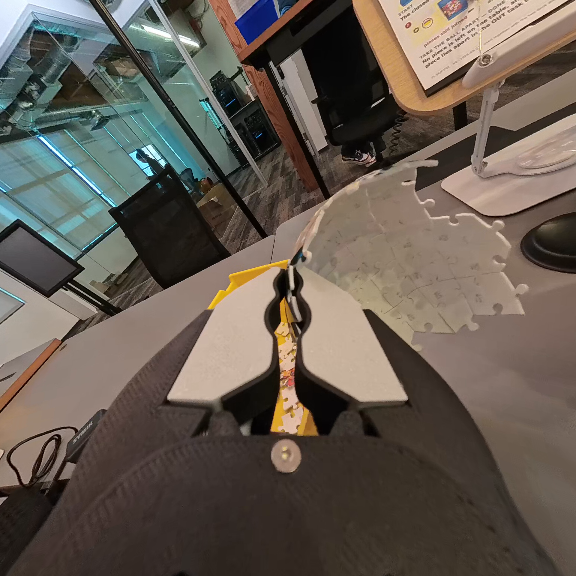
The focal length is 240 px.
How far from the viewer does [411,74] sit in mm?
294

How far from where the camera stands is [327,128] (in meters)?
1.760

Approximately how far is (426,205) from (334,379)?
0.136 metres

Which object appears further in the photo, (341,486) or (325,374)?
(325,374)

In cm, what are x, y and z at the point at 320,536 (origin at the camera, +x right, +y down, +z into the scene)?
(0.5, 4.0, 3.9)

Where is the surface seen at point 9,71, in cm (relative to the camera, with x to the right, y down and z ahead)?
(-324.0, -251.7, 281.1)

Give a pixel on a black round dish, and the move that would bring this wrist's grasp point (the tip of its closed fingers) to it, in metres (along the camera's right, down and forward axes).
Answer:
(554, 246), offset (0.278, -0.033, 0.109)

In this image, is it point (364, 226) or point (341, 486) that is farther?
point (364, 226)

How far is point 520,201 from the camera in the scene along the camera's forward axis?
325 mm

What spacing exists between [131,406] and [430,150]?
0.715 meters

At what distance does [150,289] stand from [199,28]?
515.2 cm

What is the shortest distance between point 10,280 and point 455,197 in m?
5.455

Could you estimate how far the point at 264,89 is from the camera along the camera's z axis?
7.176 feet

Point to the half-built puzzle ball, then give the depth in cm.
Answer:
(414, 265), 16.5 cm

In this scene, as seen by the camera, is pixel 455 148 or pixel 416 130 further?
pixel 416 130

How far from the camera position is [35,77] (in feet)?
10.522

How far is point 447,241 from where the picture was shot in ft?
0.505

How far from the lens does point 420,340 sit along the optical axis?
0.272 meters

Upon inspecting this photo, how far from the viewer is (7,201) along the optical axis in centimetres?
390.9
